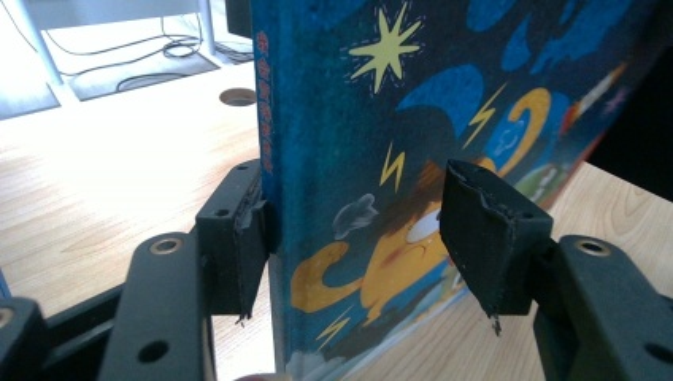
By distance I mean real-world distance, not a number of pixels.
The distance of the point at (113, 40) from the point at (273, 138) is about 2.450 m.
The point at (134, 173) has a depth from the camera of 0.312 m.
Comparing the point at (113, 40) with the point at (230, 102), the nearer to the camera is the point at (230, 102).
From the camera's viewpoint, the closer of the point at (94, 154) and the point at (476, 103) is the point at (476, 103).
